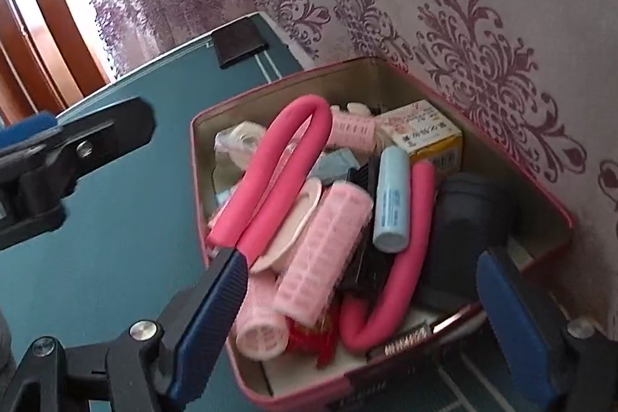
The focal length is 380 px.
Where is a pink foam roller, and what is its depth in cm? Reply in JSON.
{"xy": [332, 234], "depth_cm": 17.7}
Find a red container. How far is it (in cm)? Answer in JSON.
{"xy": [301, 394], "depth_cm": 12.9}
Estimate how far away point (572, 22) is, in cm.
11.9
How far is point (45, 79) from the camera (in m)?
1.187
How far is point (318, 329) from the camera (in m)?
0.180
